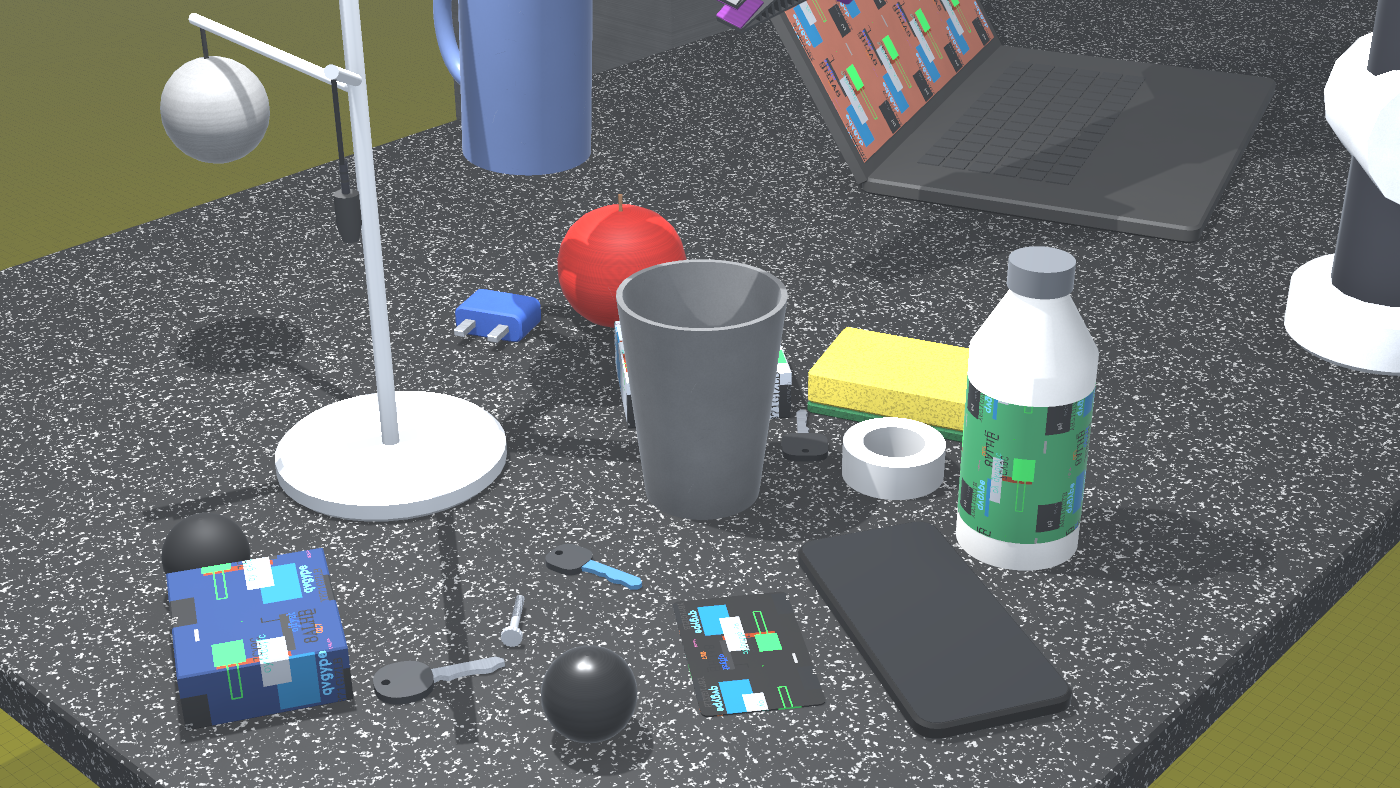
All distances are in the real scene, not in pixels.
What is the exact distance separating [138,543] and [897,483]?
377 millimetres

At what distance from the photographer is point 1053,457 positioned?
2.728 feet

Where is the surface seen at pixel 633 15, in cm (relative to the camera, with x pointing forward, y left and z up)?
(287.0, 10.6, 60.2)

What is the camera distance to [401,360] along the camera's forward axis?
1.058 m

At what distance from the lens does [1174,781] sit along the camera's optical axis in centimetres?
170.9

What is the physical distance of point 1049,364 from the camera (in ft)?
2.662

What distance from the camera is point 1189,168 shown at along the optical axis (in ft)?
4.262

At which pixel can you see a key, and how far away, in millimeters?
(422, 678), 780 millimeters

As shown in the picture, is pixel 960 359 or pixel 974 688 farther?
pixel 960 359

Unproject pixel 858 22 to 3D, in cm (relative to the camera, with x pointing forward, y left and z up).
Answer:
(135.2, -11.9, 27.8)

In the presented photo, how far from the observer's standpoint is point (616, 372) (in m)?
1.044

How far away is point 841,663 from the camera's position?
31.28 inches

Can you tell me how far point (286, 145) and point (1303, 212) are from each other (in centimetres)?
234.7

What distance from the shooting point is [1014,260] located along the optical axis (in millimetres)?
815

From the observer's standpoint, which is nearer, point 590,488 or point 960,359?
point 590,488

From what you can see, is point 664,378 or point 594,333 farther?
point 594,333

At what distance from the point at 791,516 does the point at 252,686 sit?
0.283 m

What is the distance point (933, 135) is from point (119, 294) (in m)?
0.601

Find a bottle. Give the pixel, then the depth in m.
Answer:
(1027, 419), 0.822 m
